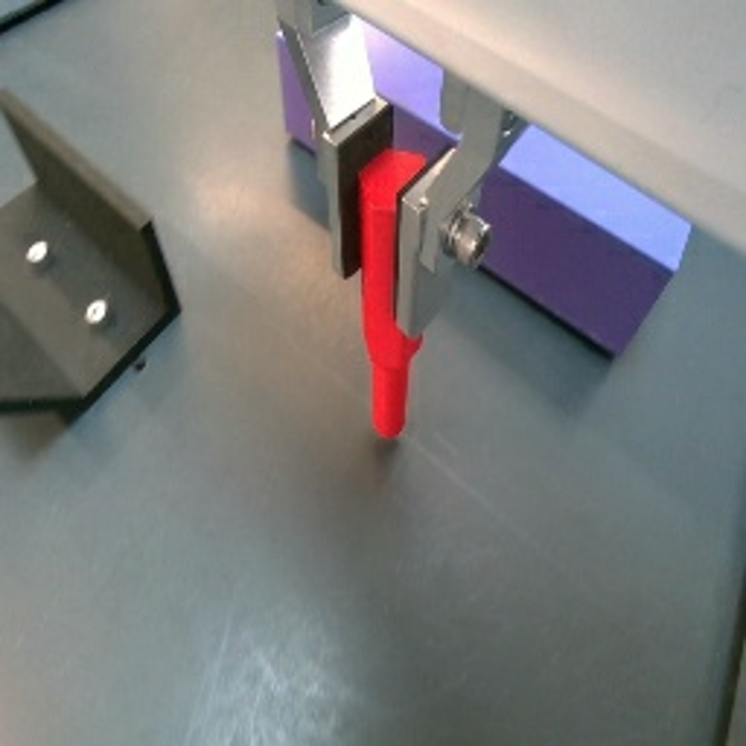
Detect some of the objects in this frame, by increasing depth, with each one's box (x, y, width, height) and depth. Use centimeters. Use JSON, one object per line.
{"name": "purple rectangular block", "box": [280, 26, 411, 330], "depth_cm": 21.2}
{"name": "black metal bracket", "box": [0, 90, 181, 324], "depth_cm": 23.9}

